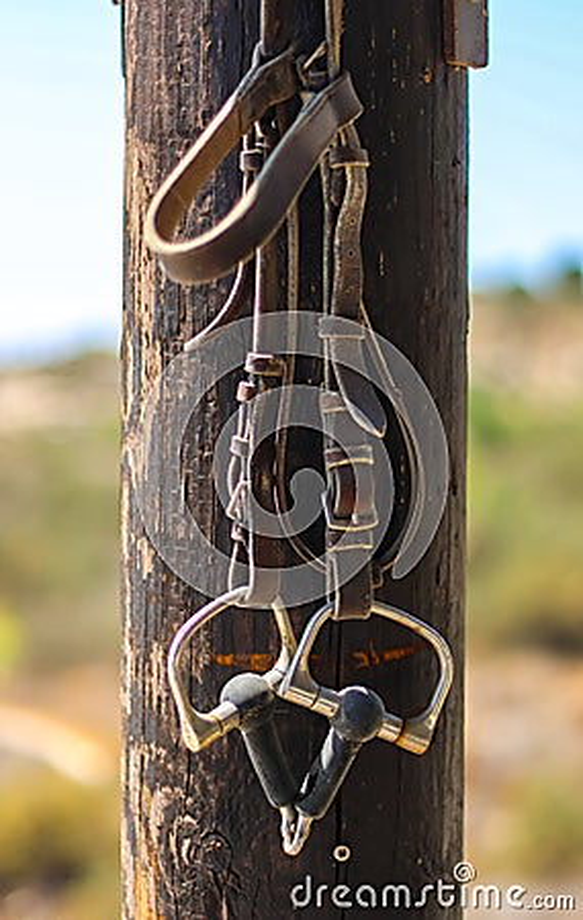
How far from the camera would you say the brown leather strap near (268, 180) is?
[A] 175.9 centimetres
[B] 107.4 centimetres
B

